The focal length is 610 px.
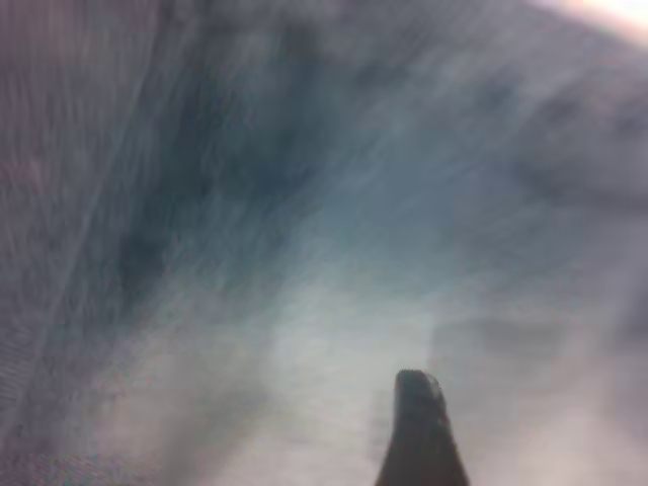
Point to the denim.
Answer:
[305, 203]

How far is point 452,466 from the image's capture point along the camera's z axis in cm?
9.0

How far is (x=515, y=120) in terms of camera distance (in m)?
0.169
